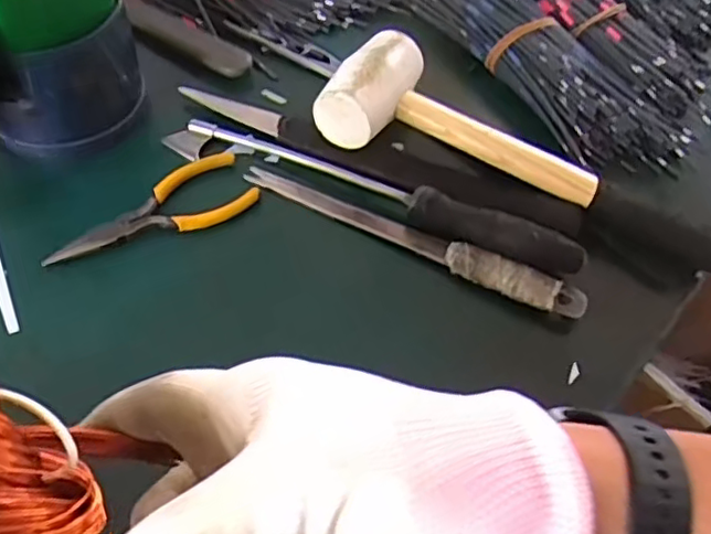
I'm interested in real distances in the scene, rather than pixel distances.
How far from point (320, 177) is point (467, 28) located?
16.6cm

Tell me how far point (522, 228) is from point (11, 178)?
1.002 ft

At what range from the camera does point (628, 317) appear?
0.392 m

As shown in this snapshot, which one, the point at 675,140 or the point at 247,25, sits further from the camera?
the point at 247,25

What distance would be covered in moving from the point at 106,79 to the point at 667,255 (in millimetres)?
350

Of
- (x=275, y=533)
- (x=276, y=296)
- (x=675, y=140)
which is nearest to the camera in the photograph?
(x=275, y=533)

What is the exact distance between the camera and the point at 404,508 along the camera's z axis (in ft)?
0.527

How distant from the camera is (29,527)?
15.7 cm

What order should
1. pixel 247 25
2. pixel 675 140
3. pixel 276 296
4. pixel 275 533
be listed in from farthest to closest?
1. pixel 247 25
2. pixel 675 140
3. pixel 276 296
4. pixel 275 533

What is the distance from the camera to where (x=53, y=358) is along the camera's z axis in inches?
13.86

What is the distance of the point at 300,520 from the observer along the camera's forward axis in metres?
0.158

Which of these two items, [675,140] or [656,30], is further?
[656,30]

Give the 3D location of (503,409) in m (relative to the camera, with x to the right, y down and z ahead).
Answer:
(0.040, 0.038, 0.183)

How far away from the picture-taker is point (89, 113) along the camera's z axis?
41.8cm

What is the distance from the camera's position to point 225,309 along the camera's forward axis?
38.1cm

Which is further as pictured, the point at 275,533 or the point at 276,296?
the point at 276,296

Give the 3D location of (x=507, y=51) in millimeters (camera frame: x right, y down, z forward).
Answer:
(103, -146, 466)

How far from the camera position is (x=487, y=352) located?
382 millimetres

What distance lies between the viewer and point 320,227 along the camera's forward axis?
0.405m

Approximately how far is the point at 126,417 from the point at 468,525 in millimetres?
126

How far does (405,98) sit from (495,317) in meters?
0.145

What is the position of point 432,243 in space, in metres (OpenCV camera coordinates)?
(0.044, -0.014, 0.396)

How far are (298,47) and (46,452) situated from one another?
1.280 ft
